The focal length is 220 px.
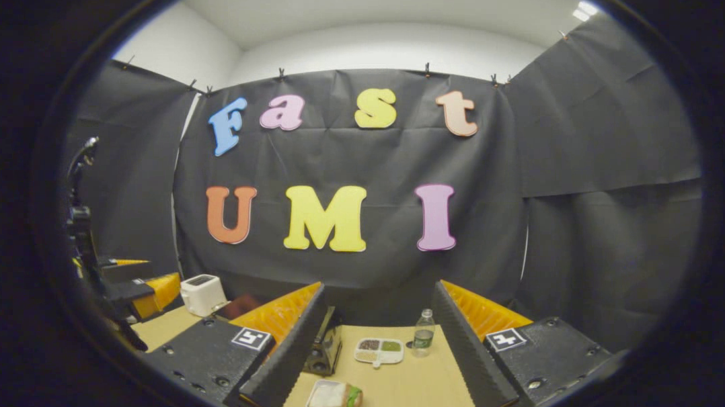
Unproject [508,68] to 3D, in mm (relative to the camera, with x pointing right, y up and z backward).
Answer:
(911, 994, -873)

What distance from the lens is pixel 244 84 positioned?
945 mm

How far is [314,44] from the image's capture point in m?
1.035

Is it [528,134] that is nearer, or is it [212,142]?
[528,134]

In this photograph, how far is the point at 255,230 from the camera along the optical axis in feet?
2.899

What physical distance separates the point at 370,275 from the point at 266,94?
115.4 cm

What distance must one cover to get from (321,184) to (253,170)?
35.2cm

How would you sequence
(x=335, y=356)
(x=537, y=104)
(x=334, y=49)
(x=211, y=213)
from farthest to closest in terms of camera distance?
(x=334, y=49) > (x=211, y=213) > (x=537, y=104) > (x=335, y=356)

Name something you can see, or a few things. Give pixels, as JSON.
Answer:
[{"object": "table", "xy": [412, 391]}, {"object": "water bottle", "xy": [423, 334]}, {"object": "small white tray", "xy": [314, 400]}]

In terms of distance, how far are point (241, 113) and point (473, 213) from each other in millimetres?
1279

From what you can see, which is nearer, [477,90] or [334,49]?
[477,90]

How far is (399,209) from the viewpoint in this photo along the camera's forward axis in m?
0.839

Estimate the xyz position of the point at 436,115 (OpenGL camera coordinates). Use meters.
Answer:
(0.327, 0.449, -0.855)

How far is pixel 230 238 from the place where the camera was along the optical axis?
860 mm

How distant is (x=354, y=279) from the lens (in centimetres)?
83.1

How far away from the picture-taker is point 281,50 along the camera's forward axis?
1040mm

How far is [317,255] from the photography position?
33.75 inches

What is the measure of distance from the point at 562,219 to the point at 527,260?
290 millimetres
